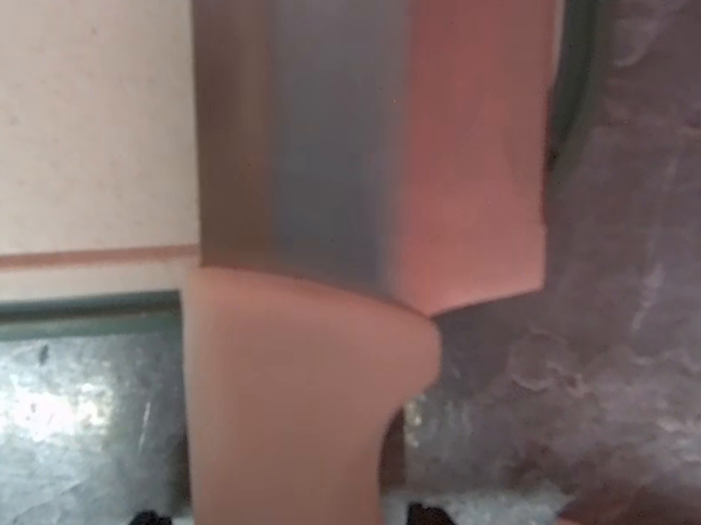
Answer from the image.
### Find the depth of pixel (x=541, y=283).
103 mm

### Report the depth value at pixel (x=199, y=221).
84 mm

### What's the distance to pixel (x=535, y=500) from the camera position?
118 mm

### How do pixel (x=584, y=239) and pixel (x=182, y=88) compare, which is closer to the camera?
pixel (x=182, y=88)

### distance camera pixel (x=100, y=294)
89 mm

### Work out how far pixel (x=692, y=111) is from the camera's viewpoint.
99 mm

### Distance, pixel (x=100, y=294) to pixel (x=535, y=500)?
88 mm

